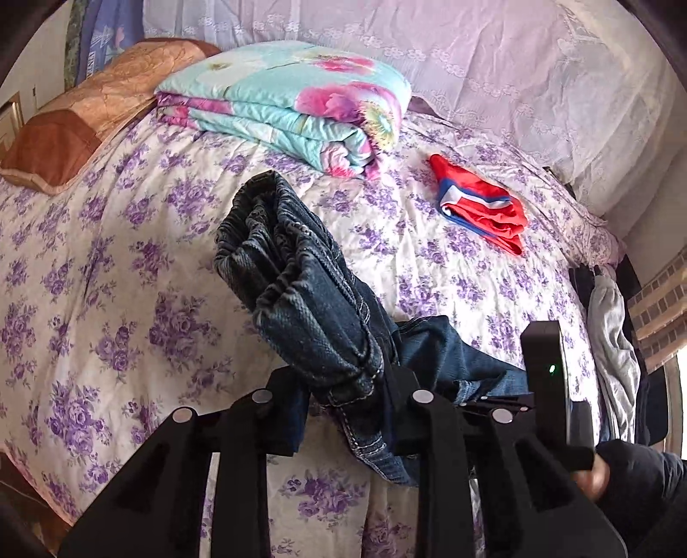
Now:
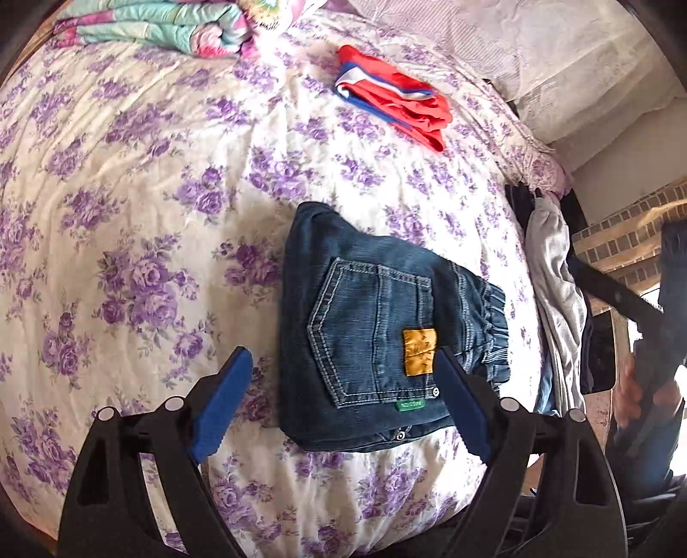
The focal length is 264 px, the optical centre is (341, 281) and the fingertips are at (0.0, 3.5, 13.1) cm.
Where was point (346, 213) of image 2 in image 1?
[463, 327]
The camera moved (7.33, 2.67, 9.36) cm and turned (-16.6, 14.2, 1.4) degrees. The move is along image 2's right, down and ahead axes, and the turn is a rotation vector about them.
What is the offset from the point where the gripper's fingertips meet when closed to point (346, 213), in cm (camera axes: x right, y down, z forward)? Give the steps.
In image 1: (463, 327)
Lens distortion: too large to triangulate
Depth by eye ~ 25.9 cm
Right of the camera ~ 0.5 cm
Down from the camera ~ -6.9 cm
From the fingertips = (right, down, depth) - fingertips = (0.5, -6.9, 25.9) - (0.0, 3.5, 13.1) = (0.5, -10.4, 12.8) cm
Would closing now pinch that exact spot? no
